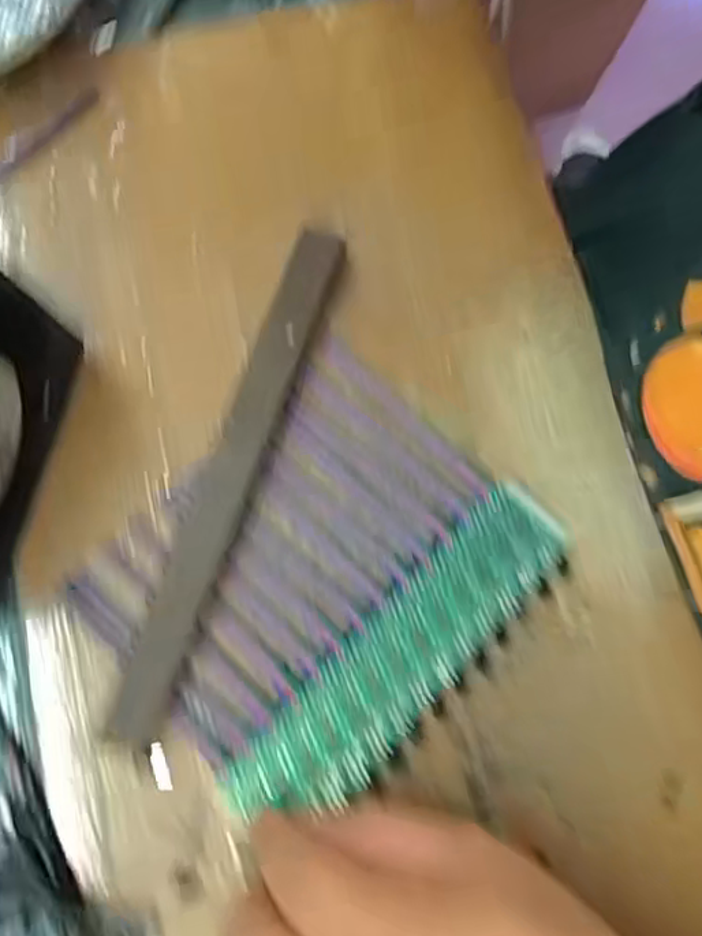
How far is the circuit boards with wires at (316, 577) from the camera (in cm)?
30.2
